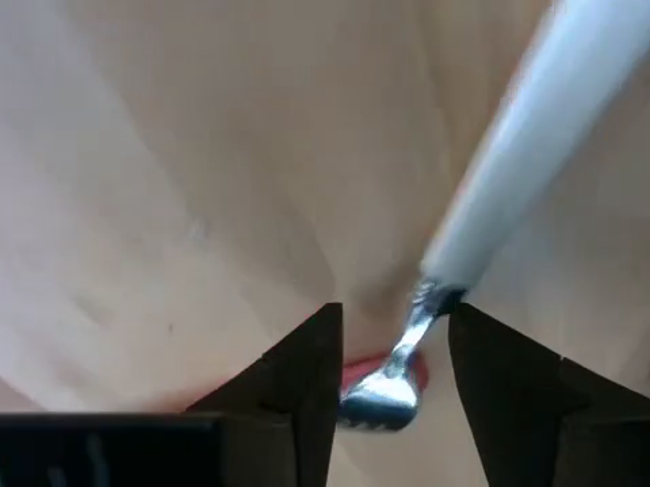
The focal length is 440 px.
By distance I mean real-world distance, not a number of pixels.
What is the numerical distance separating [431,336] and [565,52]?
76mm

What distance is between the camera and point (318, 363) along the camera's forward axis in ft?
0.236

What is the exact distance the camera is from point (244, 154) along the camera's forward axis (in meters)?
0.088

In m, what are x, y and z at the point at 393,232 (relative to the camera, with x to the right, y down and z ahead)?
(0.015, -0.003, 0.098)

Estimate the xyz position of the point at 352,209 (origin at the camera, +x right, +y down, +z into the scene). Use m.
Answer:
(0.006, -0.007, 0.095)

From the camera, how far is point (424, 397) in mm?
140

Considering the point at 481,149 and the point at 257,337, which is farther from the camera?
the point at 257,337

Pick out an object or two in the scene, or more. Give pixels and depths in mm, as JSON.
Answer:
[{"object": "red handle", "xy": [366, 368], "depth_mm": 123}, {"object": "white-handled utensil", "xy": [536, 135], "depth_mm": 78}]

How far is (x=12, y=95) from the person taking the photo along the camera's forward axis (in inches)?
3.30

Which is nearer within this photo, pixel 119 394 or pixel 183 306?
pixel 183 306

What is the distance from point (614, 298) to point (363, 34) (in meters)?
0.090

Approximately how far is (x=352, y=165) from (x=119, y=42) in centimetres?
4.5

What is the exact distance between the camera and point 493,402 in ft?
0.254

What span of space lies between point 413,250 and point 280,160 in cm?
3.7

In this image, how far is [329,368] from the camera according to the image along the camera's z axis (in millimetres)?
79

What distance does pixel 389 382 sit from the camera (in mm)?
125

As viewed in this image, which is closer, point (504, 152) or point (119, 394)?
point (504, 152)

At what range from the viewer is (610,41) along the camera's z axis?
66 millimetres
